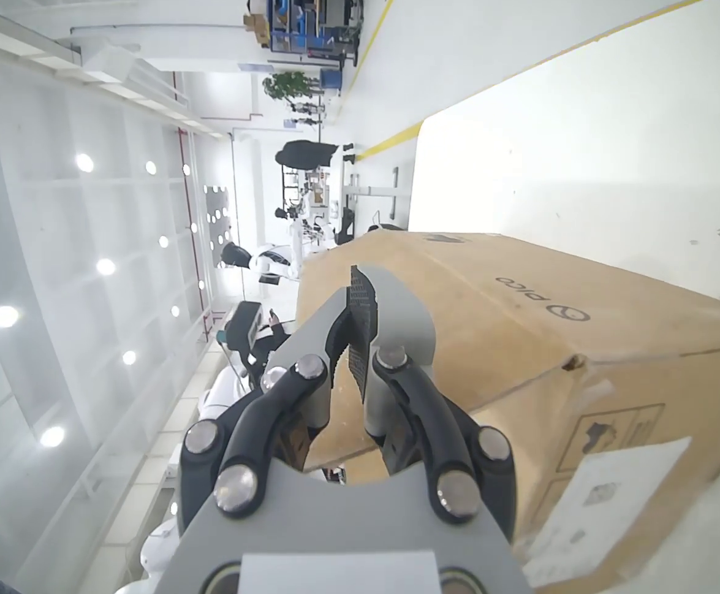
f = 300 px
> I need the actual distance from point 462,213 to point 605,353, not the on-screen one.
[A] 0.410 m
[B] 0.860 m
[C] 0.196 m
A
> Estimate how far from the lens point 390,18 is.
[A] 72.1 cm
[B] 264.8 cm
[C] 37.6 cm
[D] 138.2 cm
B
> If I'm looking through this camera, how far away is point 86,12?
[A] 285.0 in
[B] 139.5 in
B
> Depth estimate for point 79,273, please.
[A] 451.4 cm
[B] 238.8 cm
A
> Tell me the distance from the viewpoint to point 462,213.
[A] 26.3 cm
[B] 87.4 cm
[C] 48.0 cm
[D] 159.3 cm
C
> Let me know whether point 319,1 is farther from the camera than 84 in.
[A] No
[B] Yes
B
